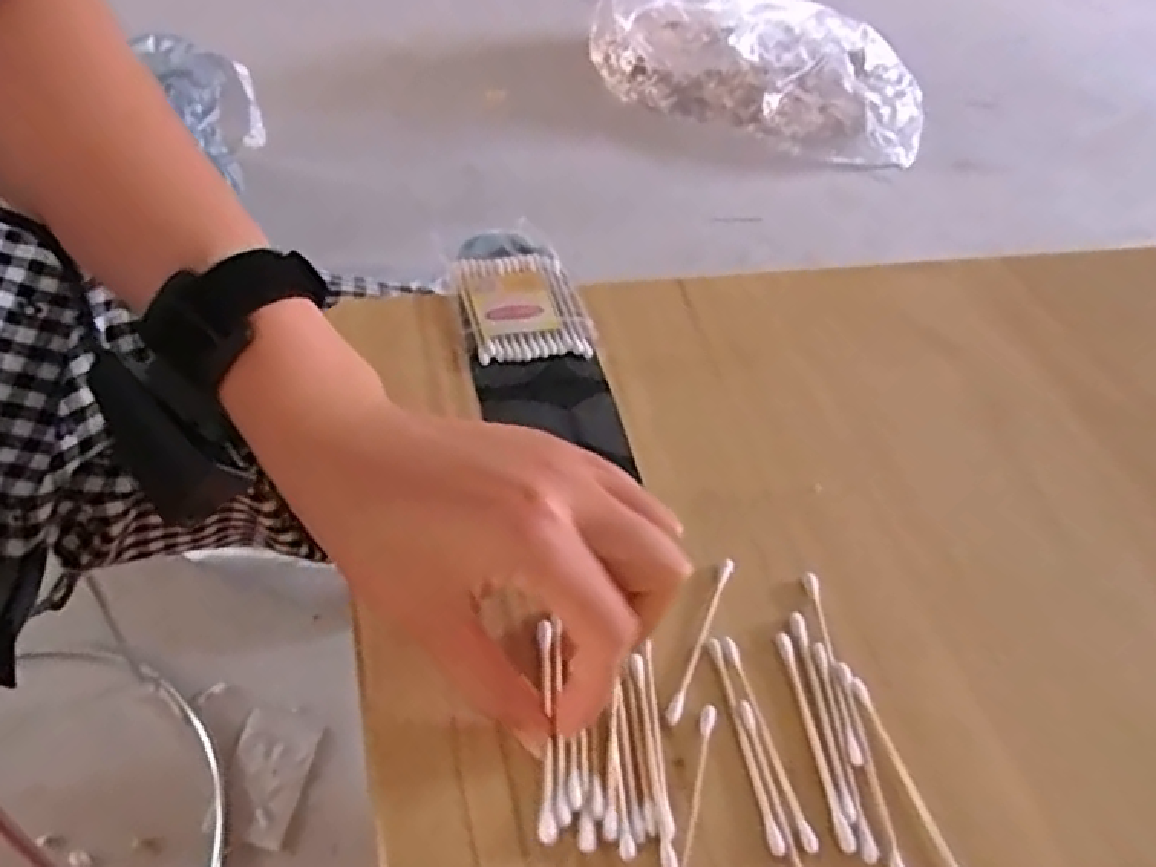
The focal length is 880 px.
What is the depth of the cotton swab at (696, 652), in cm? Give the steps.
Endpoints: (729, 557), (668, 726)
Real span ≈ 6.6 cm
Span in pixels = √((729 - 668)² + (726 - 557)²) = 180 px
Depth = focal length × real span / span in pixels = 880 × 6.6 / 180 = 32.3 cm
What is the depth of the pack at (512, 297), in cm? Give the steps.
Endpoints: (449, 289), (576, 290)
Real span ≈ 6.5 cm
Span in pixels = √((576 - 449)² + (290 - 289)²) = 127 px
Depth = focal length × real span / span in pixels = 880 × 6.5 / 127 = 45.0 cm
